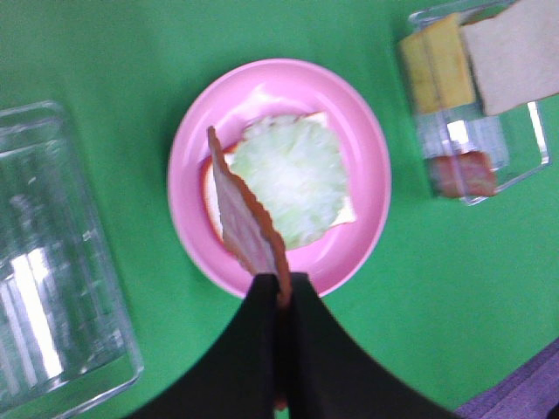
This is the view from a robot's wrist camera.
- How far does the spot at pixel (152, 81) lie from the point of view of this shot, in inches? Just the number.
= 14.1
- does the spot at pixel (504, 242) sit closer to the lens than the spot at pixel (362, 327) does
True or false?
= False
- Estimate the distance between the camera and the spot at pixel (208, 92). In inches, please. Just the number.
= 13.6
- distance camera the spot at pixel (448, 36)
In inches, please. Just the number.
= 15.3
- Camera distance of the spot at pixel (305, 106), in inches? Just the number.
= 15.8
